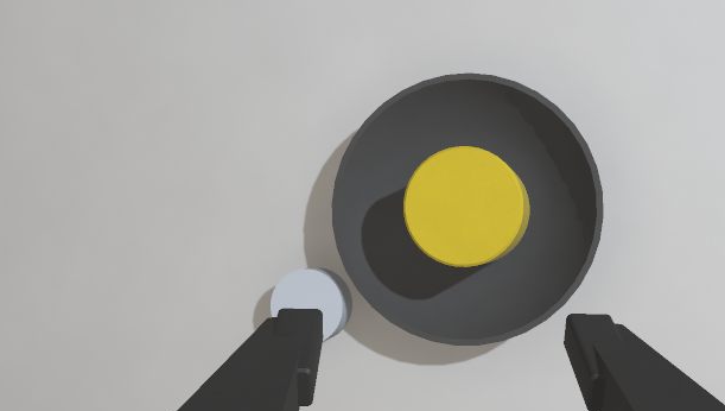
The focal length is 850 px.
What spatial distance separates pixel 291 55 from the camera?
1.510ft

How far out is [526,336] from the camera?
423 millimetres

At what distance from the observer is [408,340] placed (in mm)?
438

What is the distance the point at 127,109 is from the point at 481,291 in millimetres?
224

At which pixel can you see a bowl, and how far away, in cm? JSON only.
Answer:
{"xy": [497, 284], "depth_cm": 42.2}

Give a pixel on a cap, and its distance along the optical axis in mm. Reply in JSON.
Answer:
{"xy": [316, 295], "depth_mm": 431}

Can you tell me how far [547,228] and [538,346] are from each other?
5.9 cm

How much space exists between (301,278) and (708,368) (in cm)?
20.3

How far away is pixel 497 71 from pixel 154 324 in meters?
0.233

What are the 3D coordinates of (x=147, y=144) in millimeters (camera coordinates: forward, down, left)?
(480, -34, 121)

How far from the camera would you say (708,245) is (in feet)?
1.324

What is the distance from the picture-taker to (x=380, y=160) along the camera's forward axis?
0.432 meters

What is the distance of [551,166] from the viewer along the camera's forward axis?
41.4 cm

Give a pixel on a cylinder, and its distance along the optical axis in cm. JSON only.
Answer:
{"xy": [465, 207], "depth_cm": 38.1}

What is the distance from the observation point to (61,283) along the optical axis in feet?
1.608

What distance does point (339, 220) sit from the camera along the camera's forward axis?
422 millimetres

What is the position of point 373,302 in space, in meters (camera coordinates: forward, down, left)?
(0.415, 0.048, -0.005)
